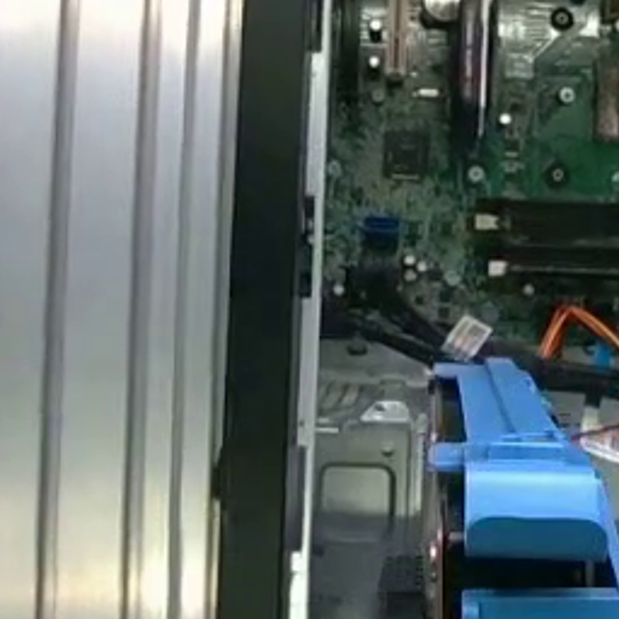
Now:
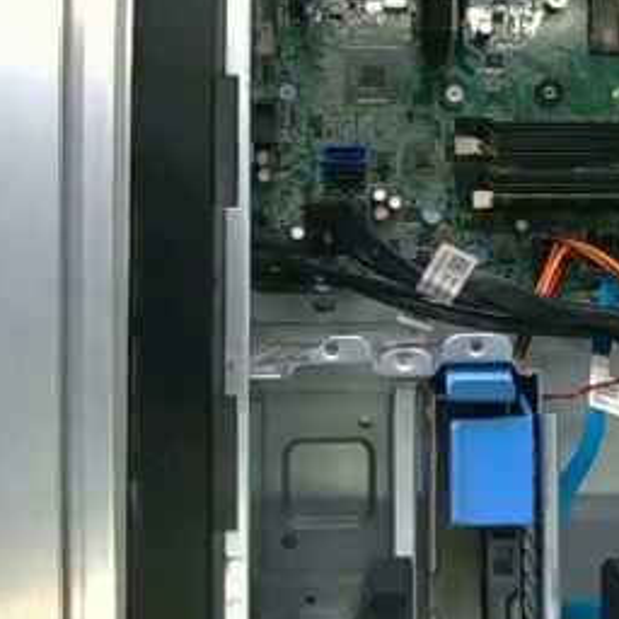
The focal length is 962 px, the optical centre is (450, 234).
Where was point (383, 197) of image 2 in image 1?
[412, 261]
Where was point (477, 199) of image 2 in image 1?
[492, 267]
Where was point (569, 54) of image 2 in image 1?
[576, 142]
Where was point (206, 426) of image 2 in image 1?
[282, 470]
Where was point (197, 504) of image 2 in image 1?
[272, 529]
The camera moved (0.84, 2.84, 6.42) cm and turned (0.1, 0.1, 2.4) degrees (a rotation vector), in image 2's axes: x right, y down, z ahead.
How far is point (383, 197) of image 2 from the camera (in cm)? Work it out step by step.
Same point in image 1: (412, 261)
Lens distortion: small
Without the rotation = (412, 261) rotated by (-0.1, -0.1, -2.4) degrees = (412, 264)
Parallax in y = 264 - 197 = 67 px
Pixels from centre = 264 - 234 = 30 px
Depth = (focal length * move down - pixels from centre * move ahead) / parallax = (962 * 2.84 - 30 * 6.42) / 67 = (2732.08 - 192.6) / 67 = 2539.48 / 67 = 37.9 cm
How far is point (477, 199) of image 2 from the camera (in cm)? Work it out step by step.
Same point in image 1: (492, 267)
Lens distortion: small
Without the rotation = (492, 267) rotated by (-0.1, -0.1, -2.4) degrees = (492, 267)
Parallax in y = 267 - 199 = 68 px
Pixels from centre = 267 - 234 = 33 px
Depth = (focal length * move down - pixels from centre * move ahead) / parallax = (962 * 2.84 - 33 * 6.42) / 68 = (2732.08 - 211.86) / 68 = 2520.22 / 68 = 37.1 cm
